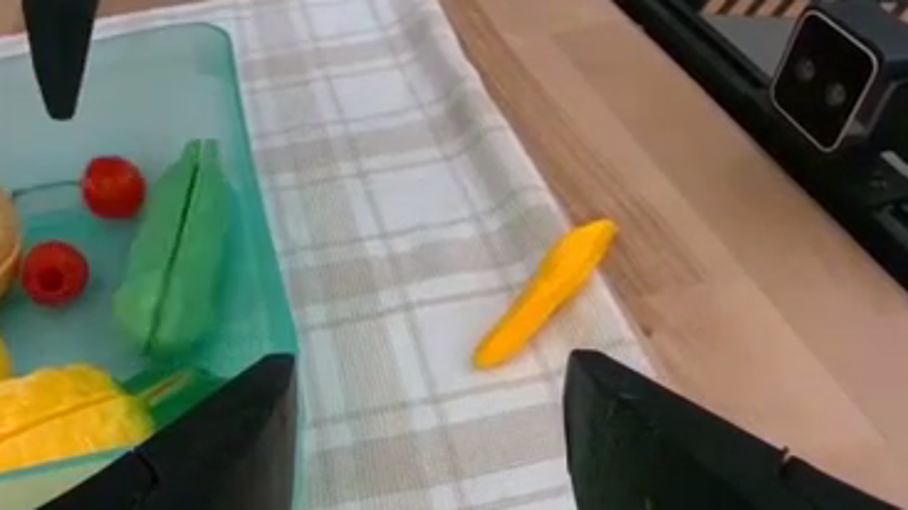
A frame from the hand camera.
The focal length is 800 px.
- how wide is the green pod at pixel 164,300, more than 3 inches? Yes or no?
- no
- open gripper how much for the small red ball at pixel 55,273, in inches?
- 0.9 inches
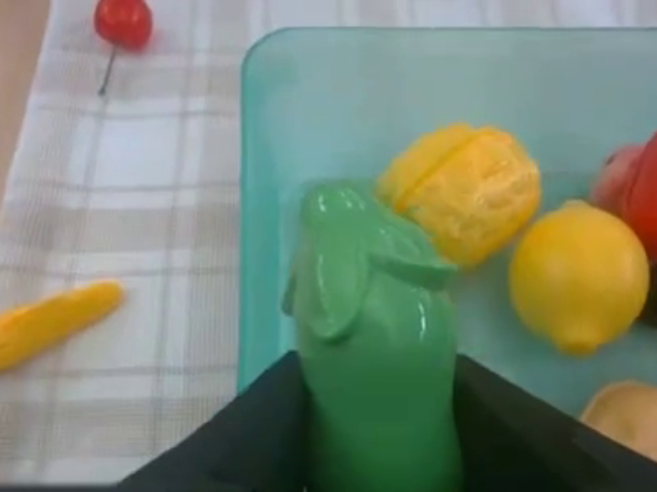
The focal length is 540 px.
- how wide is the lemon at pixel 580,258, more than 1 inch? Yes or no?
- yes
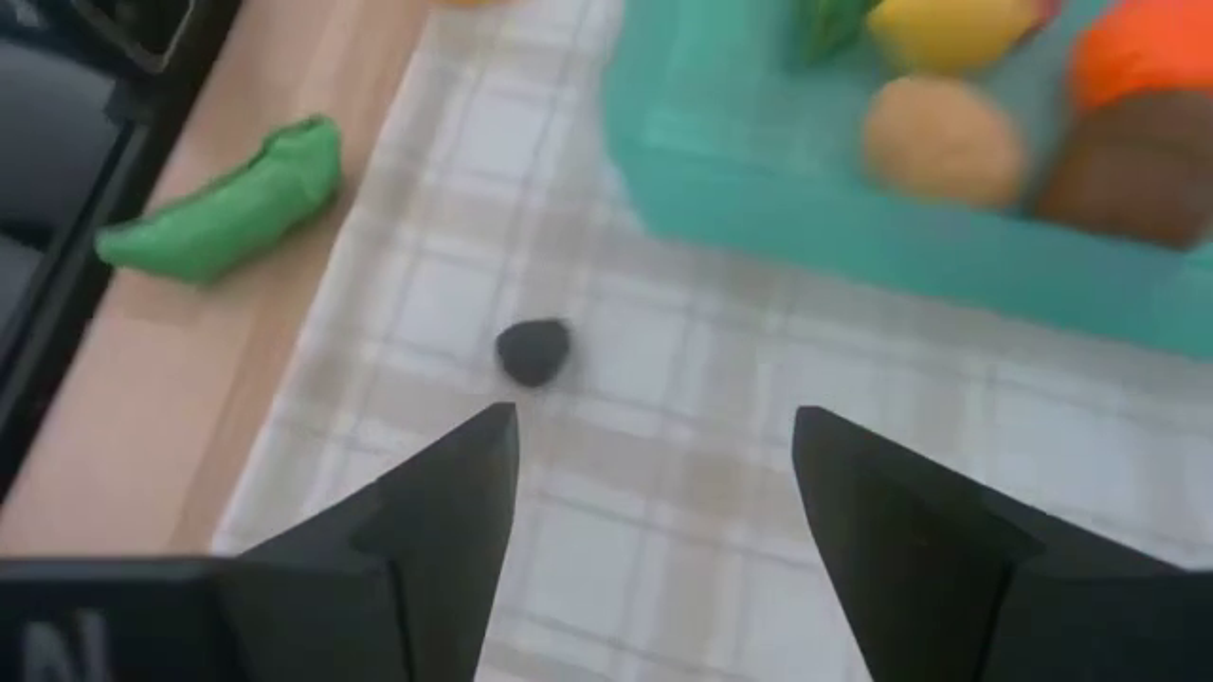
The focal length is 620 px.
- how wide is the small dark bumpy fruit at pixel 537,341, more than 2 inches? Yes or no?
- no
